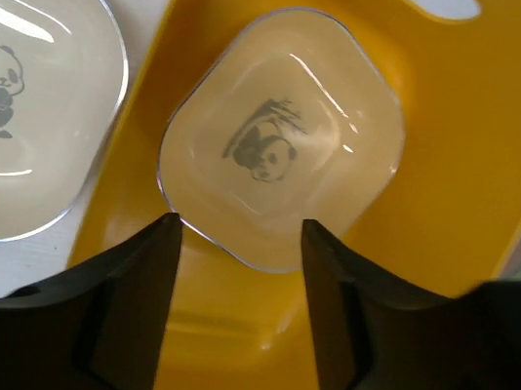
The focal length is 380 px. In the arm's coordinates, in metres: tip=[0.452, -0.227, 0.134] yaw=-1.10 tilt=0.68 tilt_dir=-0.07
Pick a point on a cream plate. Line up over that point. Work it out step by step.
Cream plate: at (288, 136)
Where the gripper would land: (187, 164)
Offset right in the picture ≈ 0.070 m
Offset up in the picture ≈ 0.012 m
Picture right, in the arm's axes = (cos(yaw), sin(yaw)) = (cos(-1.10), sin(-1.10)) = (0.454, -0.891)
Picture up, in the arm's axes = (-sin(yaw), cos(yaw)) = (0.891, 0.454)
Move = offset right · picture right + offset up · picture up = 0.070 · (0.454, -0.891) + 0.012 · (0.891, 0.454) = (0.042, -0.057) m
New position = tip + move = (0.452, -0.227) + (0.042, -0.057) = (0.494, -0.284) m
Length of the move = √(0.042² + (-0.057)²) = 0.071 m
Lined up to begin with (within 0.02 m)? 0.071 ≥ 0.02, so no
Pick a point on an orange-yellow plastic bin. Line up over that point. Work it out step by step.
Orange-yellow plastic bin: at (479, 84)
Where the gripper would land: (187, 164)
Offset right in the picture ≈ 0.167 m
Offset up in the picture ≈ 0.048 m
Picture right, in the arm's axes = (cos(yaw), sin(yaw)) = (cos(-1.10), sin(-1.10)) = (0.454, -0.891)
Picture up, in the arm's axes = (-sin(yaw), cos(yaw)) = (0.891, 0.454)
Move = offset right · picture right + offset up · picture up = 0.167 · (0.454, -0.891) + 0.048 · (0.891, 0.454) = (0.119, -0.127) m
New position = tip + move = (0.452, -0.227) + (0.119, -0.127) = (0.571, -0.354) m
Length of the move = √(0.119² + (-0.127)²) = 0.174 m
Lined up to begin with (within 0.02 m)? 0.174 ≥ 0.02, so no
